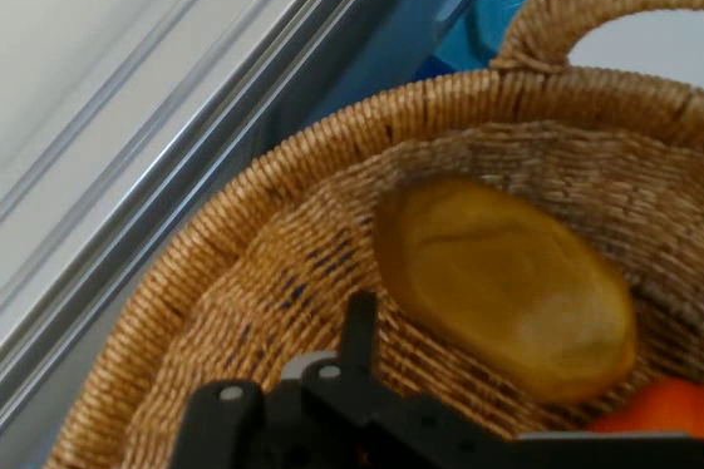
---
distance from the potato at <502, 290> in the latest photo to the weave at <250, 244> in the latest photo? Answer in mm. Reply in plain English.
Best guess: 80 millimeters.
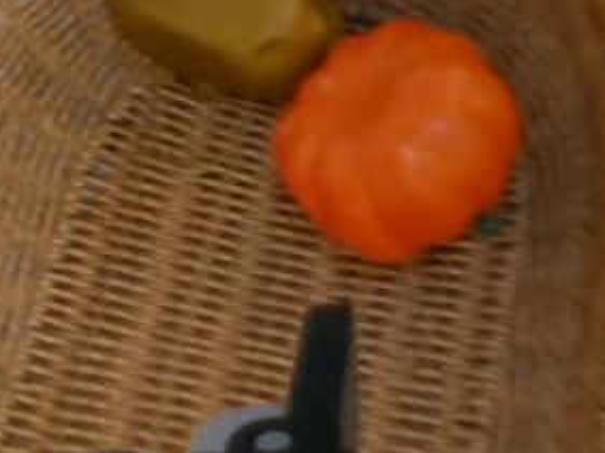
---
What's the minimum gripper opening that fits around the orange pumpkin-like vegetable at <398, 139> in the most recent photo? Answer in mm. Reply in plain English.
I'd estimate 77 millimeters.
